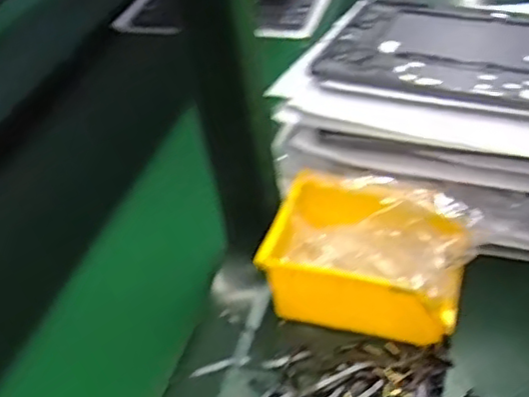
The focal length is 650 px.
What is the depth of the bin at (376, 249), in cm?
49.2
